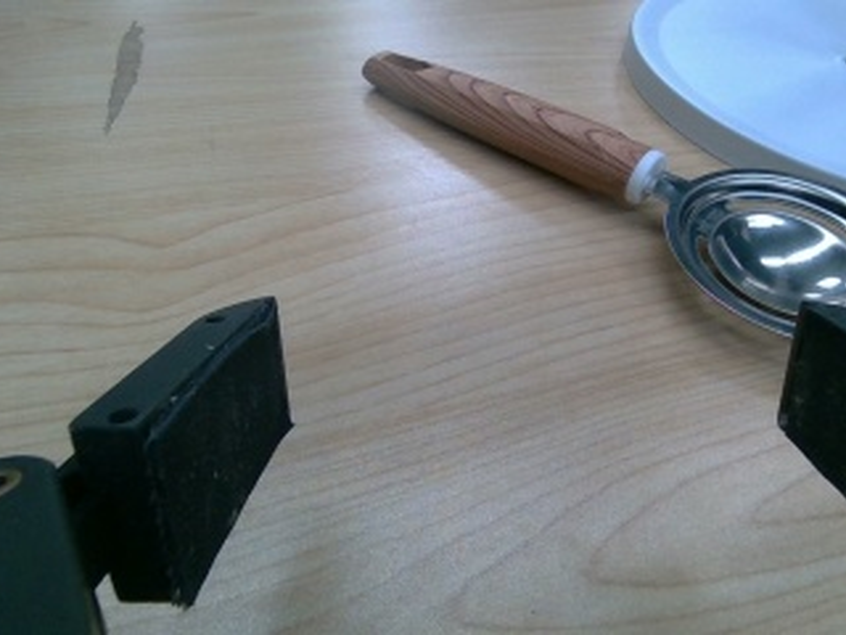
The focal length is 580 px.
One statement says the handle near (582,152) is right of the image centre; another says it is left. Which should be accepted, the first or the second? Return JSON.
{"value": "the first"}
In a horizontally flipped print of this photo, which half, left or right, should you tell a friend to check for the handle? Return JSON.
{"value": "left"}
